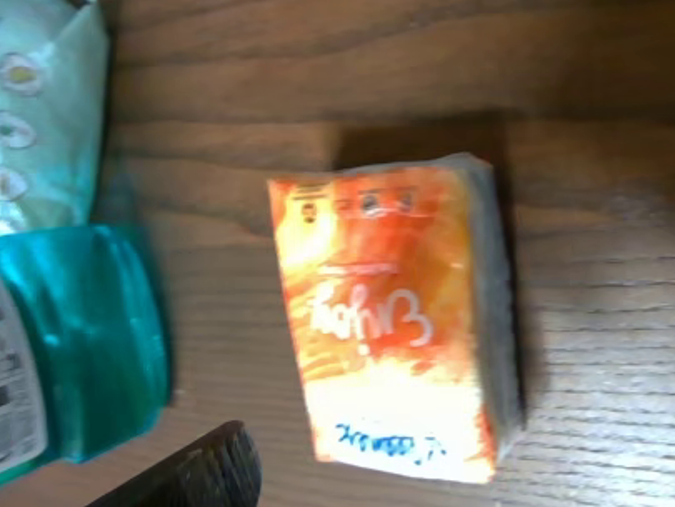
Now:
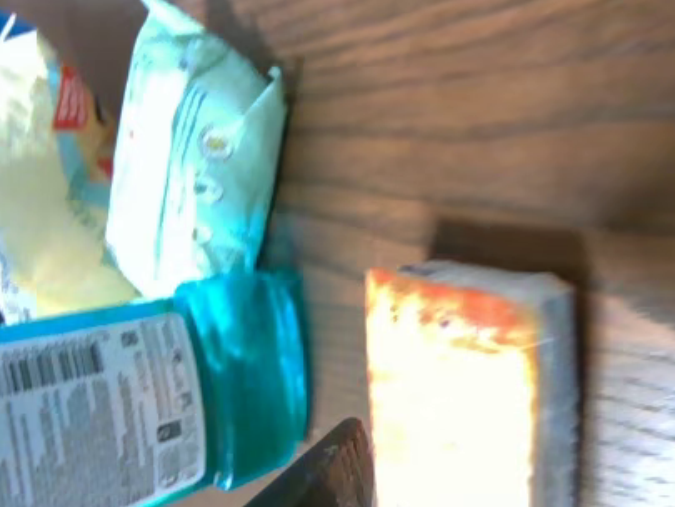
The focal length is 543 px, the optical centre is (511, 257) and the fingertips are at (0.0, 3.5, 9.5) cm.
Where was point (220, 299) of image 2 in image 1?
[48, 253]
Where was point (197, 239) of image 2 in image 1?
[7, 192]
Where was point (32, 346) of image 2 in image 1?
out of view
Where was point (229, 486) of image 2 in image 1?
[79, 458]
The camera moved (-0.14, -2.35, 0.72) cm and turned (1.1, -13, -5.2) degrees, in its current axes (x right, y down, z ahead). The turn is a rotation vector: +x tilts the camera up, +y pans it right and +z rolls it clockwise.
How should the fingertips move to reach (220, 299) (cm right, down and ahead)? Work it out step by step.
Same point in image 1: (48, 253)
Lens distortion: small
With the camera's turn undone = (48, 253) rotated by (-1.1, 13, 5.2) degrees = (230, 232)
Disparity in y = 232 − 299 = -67 px
Pixels from centre = 232 − 257 = -25 px
Depth = (focal length × move down − pixels from centre × move ahead) / disparity = (543 × (-2.35) − (-25) × 0.72) / (-67) = (-1276.05 − (-18)) / (-67) = -1258.05 / (-67) = 18.8 cm
Right of the camera = (x − centre x) × depth / focal length = (220 − 511) × 18.8 / 543 = -10.1 cm
Down from the camera = (y − centre y) × depth / focal length = (299 − 257) × 18.8 / 543 = 1.5 cm
From the fingertips = (right, down, depth) − fingertips = (-10.1, 1.5, 18.8) − (0.0, 3.5, 9.5) = (-10.1, -2.0, 9.3) cm
Between the fingers? no
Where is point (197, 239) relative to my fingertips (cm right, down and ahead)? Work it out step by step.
Same point in image 1: (7, 192)
Lens distortion: small
With the camera's turn undone = (7, 192) rotated by (-1.1, 13, 5.2) degrees = (206, 178)
Disparity in y = 178 − 239 = -61 px
Pixels from centre = 178 − 257 = -79 px
Depth = (focal length × move down − pixels from centre × move ahead) / disparity = (543 × (-2.35) − (-79) × 0.72) / (-61) = (-1276.05 − (-56.88)) / (-61) = -1219.17 / (-61) = 20.0 cm
Right of the camera = (x − centre x) × depth / focal length = (197 − 511) × 20.0 / 543 = -11.6 cm
Down from the camera = (y − centre y) × depth / focal length = (239 − 257) × 20.0 / 543 = -0.7 cm
From the fingertips = (right, down, depth) − fingertips = (-11.6, -0.7, 20.0) − (0.0, 3.5, 9.5) = (-11.6, -4.2, 10.5) cm
Between the fingers? no
